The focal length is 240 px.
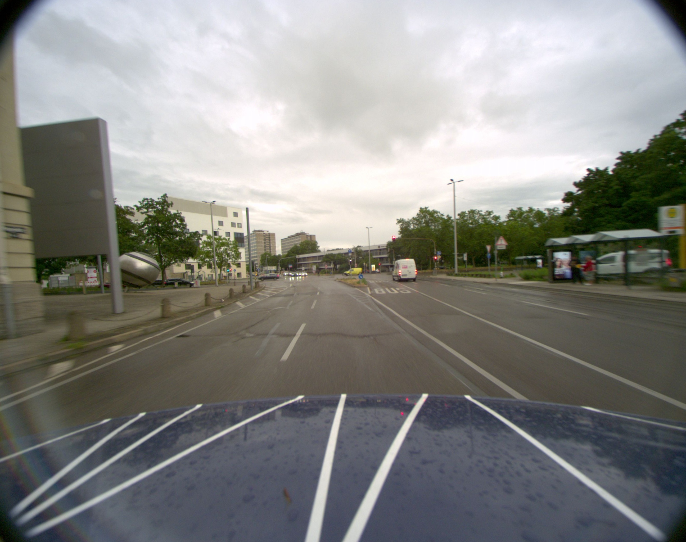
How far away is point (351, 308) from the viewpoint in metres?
10.6

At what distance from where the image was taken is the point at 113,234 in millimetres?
10064

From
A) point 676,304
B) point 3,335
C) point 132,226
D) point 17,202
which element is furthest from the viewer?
point 132,226

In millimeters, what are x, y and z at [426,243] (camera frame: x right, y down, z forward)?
(18407, -6680, 53869)

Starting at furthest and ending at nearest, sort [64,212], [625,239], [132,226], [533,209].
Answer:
[533,209] > [132,226] > [625,239] > [64,212]

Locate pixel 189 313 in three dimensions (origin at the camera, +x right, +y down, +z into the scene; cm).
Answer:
(-669, 171, 1044)

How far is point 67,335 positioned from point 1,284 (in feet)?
6.18

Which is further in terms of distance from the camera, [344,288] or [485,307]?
[344,288]

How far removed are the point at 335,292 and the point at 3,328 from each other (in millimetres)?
14461

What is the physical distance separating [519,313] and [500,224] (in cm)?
5960

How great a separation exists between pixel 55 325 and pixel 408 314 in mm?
12895

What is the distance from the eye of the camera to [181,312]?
1056 cm

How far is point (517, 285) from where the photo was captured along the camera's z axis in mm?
16645

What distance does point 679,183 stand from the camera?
26177 millimetres

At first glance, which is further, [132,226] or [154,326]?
[132,226]

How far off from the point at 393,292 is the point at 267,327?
11218mm

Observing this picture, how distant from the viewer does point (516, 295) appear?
13.1 metres

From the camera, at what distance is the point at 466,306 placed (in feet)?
33.5

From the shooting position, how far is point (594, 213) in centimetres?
3665

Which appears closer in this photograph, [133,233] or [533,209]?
[133,233]

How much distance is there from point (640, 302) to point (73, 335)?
18.7m

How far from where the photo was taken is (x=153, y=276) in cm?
2005

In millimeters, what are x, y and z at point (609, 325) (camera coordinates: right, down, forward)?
(7202, 1393, 6539)
